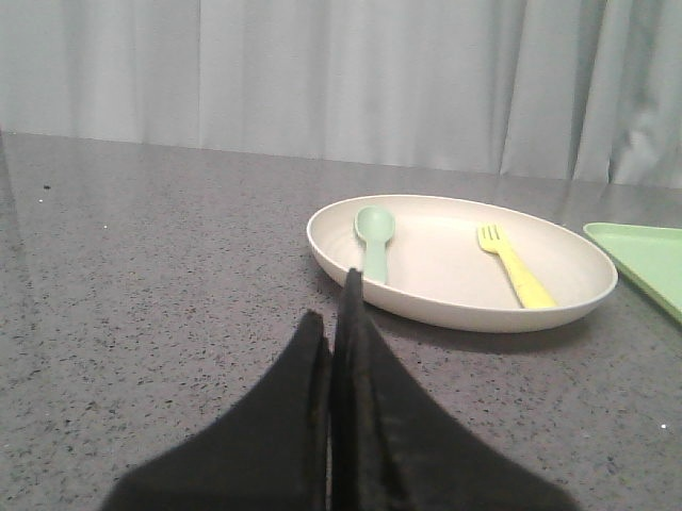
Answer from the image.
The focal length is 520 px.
* **sensor-to-point at (x=208, y=269) distance (inches):** 15.1
* **the point at (x=356, y=104) depth from viewpoint (inches):** 29.4
* **depth at the point at (x=418, y=87) (inches):** 29.0
* **depth of the point at (x=320, y=302) (inches):** 13.8
* **far object the point at (x=571, y=49) vs the point at (x=72, y=465):** point at (x=571, y=49)
* **the point at (x=341, y=163) depth estimate (inches):** 29.7
